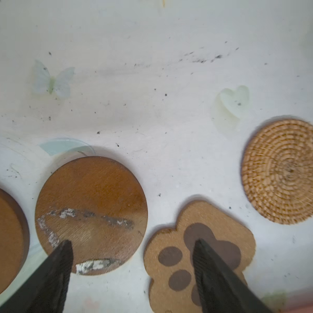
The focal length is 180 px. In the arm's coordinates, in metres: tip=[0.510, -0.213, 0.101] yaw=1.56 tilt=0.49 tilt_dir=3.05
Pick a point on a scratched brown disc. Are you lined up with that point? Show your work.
Scratched brown disc: at (90, 214)
Going straight down, the gripper lands at: (128, 208)
Gap right in the image ≈ -0.037 m
Gap up in the image ≈ -0.004 m
Image right, in the arm's axes = (cos(yaw), sin(yaw)) = (cos(1.56), sin(1.56)) = (0.011, 1.000)
Image up, in the arm's axes = (-sin(yaw), cos(yaw)) = (-1.000, 0.011)
Move = gap right × image right + gap up × image up = -0.037 × (0.011, 1.000) + (-0.004) × (-1.000, 0.011) = (0.004, -0.037) m
Goal = tip + move = (0.510, -0.213) + (0.004, -0.037) = (0.514, -0.250) m
Distance to move = √(0.004² + (-0.037)²) = 0.037 m
Lined up (within 0.02 m)? 0.037 ≥ 0.02, so no
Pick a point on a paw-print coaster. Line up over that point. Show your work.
Paw-print coaster: at (225, 228)
Going straight down, the gripper lands at: (128, 208)
Gap right in the image ≈ 0.103 m
Gap up in the image ≈ -0.023 m
Image right, in the arm's axes = (cos(yaw), sin(yaw)) = (cos(1.56), sin(1.56)) = (0.011, 1.000)
Image up, in the arm's axes = (-sin(yaw), cos(yaw)) = (-1.000, 0.011)
Move = gap right × image right + gap up × image up = 0.103 × (0.011, 1.000) + (-0.023) × (-1.000, 0.011) = (0.024, 0.103) m
Goal = tip + move = (0.510, -0.213) + (0.024, 0.103) = (0.534, -0.110) m
Distance to move = √(0.024² + 0.103²) = 0.106 m
Lined up already (within 0.02 m)? 0.106 ≥ 0.02, so no
